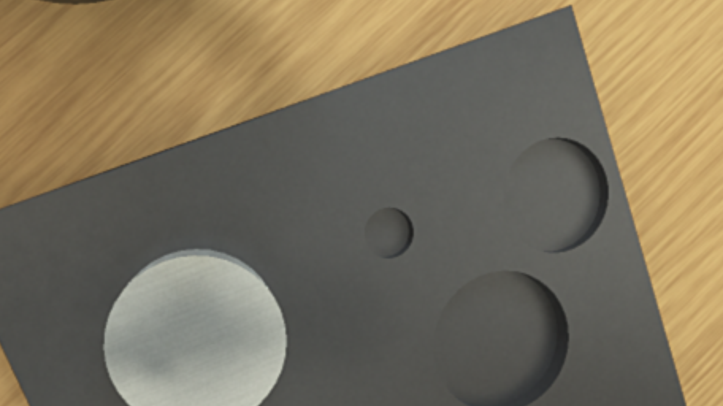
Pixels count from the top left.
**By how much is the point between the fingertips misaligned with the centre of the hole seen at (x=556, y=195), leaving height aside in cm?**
10

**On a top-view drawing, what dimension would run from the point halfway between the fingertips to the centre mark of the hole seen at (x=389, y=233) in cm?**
5

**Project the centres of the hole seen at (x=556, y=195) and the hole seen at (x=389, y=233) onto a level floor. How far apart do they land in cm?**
5

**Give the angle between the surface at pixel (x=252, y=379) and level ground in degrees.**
0

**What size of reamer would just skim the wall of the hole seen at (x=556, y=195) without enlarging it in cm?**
4

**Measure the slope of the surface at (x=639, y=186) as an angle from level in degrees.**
0

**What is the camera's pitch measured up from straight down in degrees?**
13

